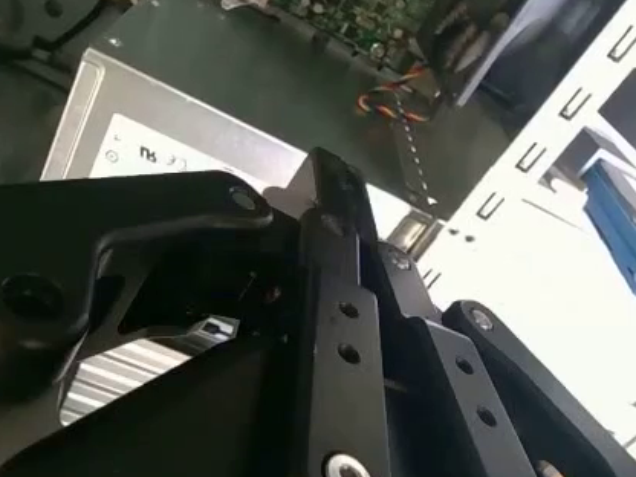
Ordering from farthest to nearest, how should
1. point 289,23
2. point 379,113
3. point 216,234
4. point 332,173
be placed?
point 289,23, point 379,113, point 332,173, point 216,234

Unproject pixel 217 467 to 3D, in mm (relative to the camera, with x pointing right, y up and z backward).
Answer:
(-11, -25, -67)

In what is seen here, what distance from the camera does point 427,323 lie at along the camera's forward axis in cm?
9.8

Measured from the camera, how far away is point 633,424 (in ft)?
1.798

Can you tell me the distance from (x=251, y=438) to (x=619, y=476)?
5.1 centimetres

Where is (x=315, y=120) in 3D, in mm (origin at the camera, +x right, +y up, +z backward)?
(-1, 49, -249)

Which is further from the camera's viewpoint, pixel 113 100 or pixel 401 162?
pixel 401 162

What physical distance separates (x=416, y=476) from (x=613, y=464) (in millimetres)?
30

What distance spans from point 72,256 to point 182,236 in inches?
0.76

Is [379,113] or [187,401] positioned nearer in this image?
[187,401]

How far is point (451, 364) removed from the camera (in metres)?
0.090

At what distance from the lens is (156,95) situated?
0.675 ft

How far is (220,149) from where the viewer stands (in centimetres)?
21.8

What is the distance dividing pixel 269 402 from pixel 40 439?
1.10 inches

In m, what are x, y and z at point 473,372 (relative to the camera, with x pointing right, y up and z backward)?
(0.023, -0.020, -0.091)

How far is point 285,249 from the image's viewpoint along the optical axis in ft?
0.355

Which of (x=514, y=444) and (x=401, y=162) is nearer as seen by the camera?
(x=514, y=444)

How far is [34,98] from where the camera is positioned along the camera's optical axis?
33.8 cm

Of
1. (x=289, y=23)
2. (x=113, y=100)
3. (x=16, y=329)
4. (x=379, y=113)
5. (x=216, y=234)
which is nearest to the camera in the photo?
(x=16, y=329)

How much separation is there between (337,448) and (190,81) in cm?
17.6

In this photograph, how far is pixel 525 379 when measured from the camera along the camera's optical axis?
10.2cm

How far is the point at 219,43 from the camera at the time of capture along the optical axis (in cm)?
25.9

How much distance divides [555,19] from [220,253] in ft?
0.495
